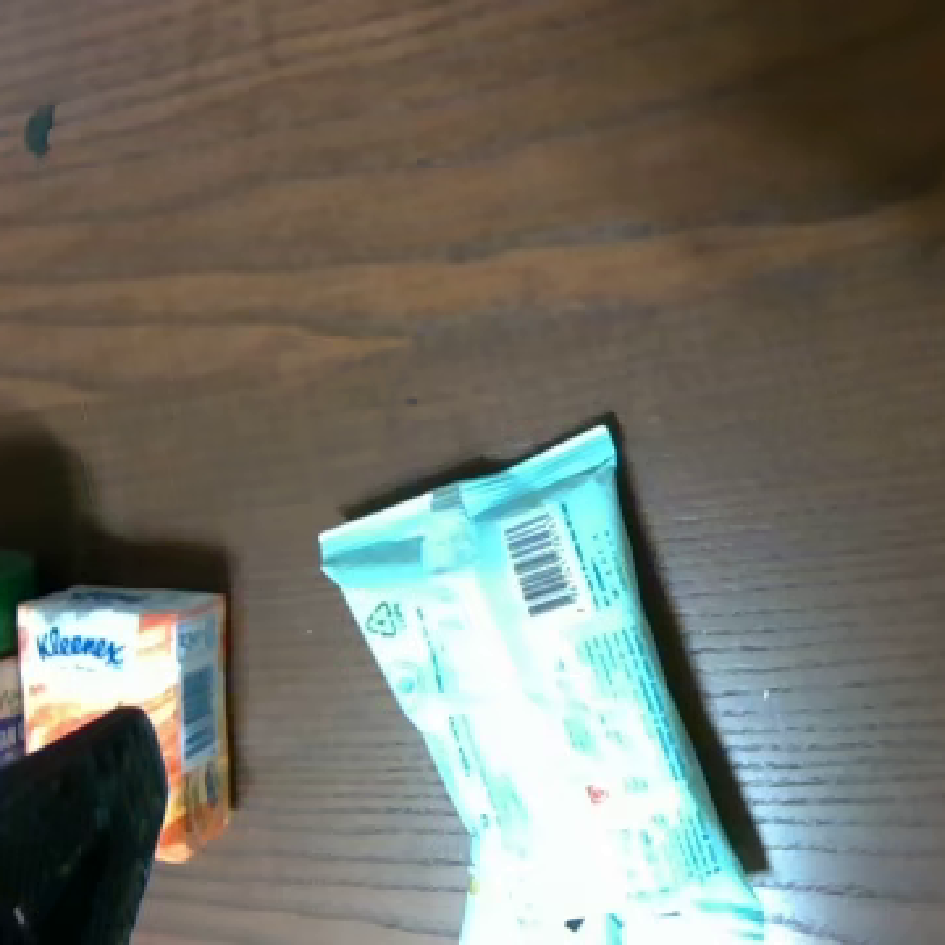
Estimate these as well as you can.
If we want the gripper farther from the barcode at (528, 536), do we nudge it right or left?
Answer:
Right.
Which horizontal side of the robot's hand does the packet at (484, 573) occupy in the photo?
Answer:
Left.
